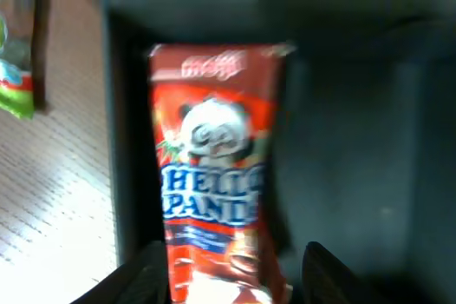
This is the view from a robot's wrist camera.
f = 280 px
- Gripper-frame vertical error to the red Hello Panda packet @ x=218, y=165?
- 0.012 m up
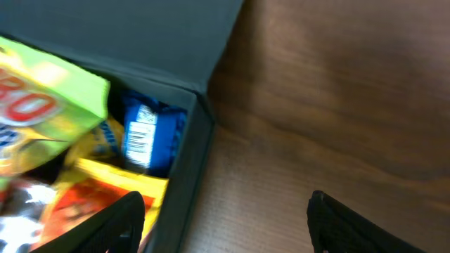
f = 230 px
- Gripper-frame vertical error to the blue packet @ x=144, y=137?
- 0.006 m up
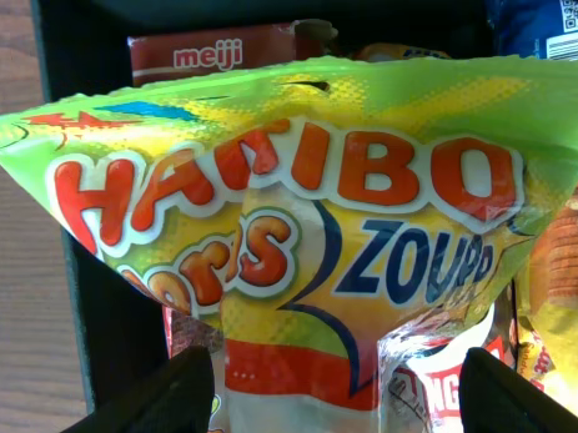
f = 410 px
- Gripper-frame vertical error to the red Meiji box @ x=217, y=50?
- 0.066 m up
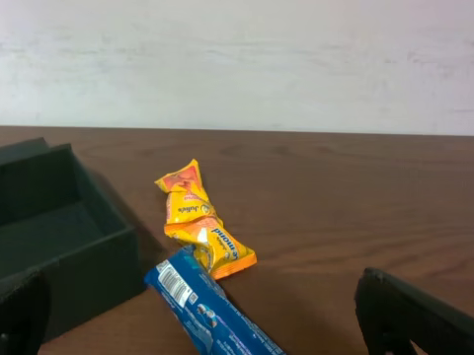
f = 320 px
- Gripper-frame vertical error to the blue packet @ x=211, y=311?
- 0.113 m down
